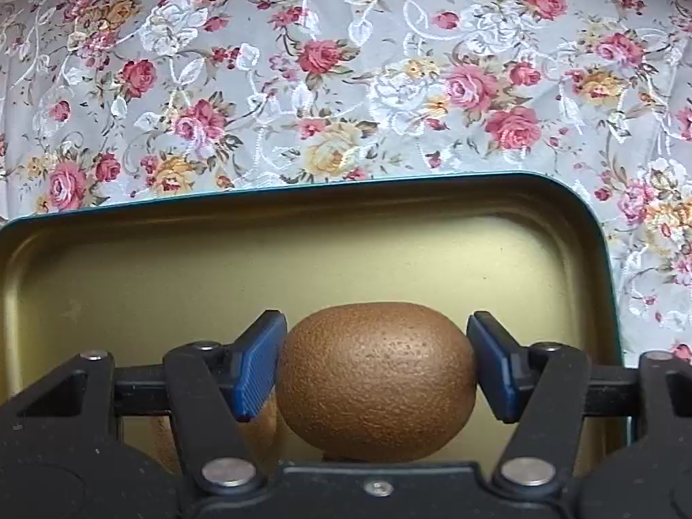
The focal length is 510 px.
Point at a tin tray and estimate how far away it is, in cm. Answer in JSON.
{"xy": [56, 278], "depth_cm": 23.3}
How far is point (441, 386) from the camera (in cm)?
11.9
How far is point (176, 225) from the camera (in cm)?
23.6
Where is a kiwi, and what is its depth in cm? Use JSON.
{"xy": [376, 383], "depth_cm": 11.6}
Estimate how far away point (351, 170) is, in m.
0.250
